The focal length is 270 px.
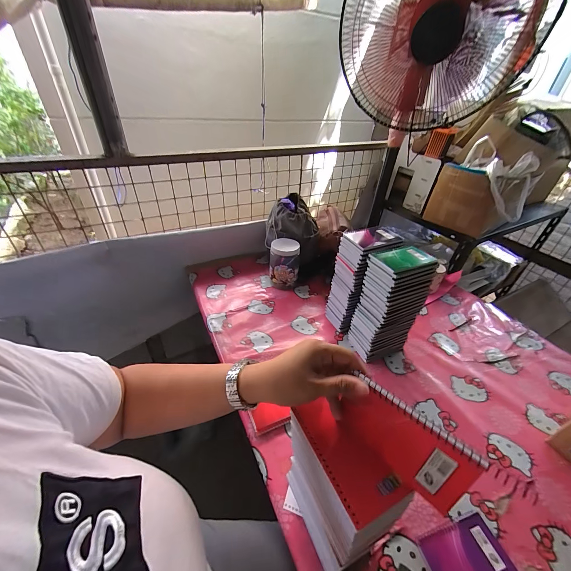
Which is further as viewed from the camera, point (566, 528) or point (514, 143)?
point (514, 143)

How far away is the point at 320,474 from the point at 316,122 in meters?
2.804

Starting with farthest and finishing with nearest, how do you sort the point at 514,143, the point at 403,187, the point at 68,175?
the point at 403,187
the point at 514,143
the point at 68,175

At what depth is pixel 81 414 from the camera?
25.8cm

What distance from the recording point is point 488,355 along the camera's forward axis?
74.5cm

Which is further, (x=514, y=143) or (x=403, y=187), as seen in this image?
(x=403, y=187)

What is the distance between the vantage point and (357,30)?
627 millimetres

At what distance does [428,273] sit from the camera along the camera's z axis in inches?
23.48

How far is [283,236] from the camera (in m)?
0.940

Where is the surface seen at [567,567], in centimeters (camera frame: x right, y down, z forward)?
(43.5, 43.6, 41.1)

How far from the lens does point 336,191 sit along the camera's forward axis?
120.8 centimetres

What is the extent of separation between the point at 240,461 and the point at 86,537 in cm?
107.5

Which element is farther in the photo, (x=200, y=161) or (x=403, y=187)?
(x=403, y=187)

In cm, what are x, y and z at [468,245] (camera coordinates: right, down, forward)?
(68.0, -14.8, 98.6)

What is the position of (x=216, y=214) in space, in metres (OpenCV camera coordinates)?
(-0.255, -0.262, 0.985)

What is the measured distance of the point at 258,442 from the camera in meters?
0.536

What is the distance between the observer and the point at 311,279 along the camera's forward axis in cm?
100.2

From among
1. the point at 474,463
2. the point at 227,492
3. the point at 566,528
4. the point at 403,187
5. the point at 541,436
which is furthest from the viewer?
the point at 403,187

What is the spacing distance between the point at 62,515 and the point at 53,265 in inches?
34.29

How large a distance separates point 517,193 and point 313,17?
5.901ft

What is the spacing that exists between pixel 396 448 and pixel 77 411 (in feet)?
1.054

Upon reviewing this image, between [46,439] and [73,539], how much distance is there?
6.9cm

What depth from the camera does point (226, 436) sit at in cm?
117.1
